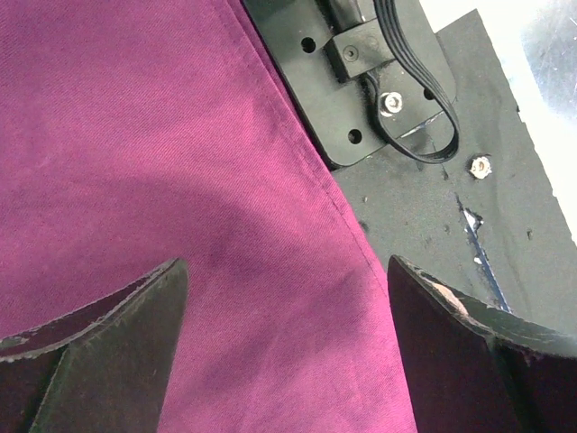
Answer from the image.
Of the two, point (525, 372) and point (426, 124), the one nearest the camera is point (525, 372).
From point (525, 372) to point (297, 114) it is 12.1 cm.
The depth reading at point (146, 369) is 10.4 cm.
